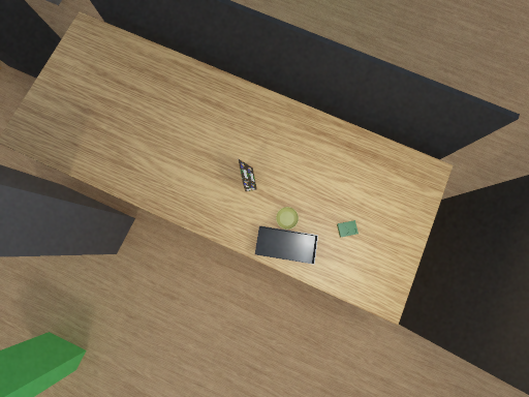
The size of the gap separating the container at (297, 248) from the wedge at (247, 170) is 15 centimeters.
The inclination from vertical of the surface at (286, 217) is 89°.
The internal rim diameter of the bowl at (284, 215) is 9 centimeters.
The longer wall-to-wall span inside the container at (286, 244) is 22 centimeters.
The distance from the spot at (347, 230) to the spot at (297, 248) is 21 centimeters.
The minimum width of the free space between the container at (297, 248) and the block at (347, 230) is 9 centimeters.
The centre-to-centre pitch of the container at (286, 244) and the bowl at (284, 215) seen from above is 10 centimeters.
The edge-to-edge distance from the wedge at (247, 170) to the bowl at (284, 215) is 13 centimeters.
